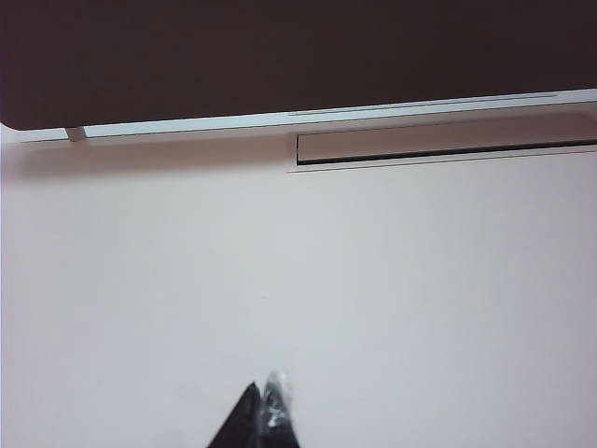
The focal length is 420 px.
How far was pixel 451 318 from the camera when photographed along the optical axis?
0.949ft

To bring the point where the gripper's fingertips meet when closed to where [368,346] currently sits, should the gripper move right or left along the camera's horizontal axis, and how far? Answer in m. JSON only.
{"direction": "right", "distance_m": 0.051}

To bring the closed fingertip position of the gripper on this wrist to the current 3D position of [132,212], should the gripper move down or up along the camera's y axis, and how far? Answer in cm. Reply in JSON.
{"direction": "up", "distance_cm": 4.8}

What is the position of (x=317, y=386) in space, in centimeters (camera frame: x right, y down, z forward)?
(0.8, 9.7, 25.2)

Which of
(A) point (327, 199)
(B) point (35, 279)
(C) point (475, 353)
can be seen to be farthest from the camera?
(A) point (327, 199)

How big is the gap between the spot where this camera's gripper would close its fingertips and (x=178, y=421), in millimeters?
174

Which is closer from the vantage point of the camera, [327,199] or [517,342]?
[517,342]

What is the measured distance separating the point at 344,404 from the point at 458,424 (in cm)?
6.1

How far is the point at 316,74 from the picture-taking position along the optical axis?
564 millimetres

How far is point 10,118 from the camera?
23.18 inches

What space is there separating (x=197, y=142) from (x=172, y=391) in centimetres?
39.6

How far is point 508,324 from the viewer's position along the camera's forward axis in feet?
0.926

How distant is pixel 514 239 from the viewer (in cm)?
35.7

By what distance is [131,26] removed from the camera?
1.728 ft

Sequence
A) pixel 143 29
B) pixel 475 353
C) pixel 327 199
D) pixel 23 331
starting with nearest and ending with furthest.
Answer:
pixel 475 353, pixel 23 331, pixel 327 199, pixel 143 29

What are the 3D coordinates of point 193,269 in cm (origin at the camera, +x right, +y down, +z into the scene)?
(-9.1, 3.9, 35.2)

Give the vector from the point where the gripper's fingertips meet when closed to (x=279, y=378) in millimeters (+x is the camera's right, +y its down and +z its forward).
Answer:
(-6, 58, 163)

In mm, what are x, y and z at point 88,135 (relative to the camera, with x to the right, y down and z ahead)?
(-315, -127, 622)

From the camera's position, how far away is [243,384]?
25.8 cm

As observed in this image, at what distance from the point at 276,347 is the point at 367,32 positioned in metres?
0.424

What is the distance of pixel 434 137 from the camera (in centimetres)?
54.2

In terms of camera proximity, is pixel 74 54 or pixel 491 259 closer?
pixel 491 259

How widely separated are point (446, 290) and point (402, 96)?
1.160 ft

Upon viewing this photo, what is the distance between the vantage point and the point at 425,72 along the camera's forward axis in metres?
0.567

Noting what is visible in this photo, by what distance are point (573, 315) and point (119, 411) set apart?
0.293 metres

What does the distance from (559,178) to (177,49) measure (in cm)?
46.9

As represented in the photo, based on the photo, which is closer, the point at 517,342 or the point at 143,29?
the point at 517,342
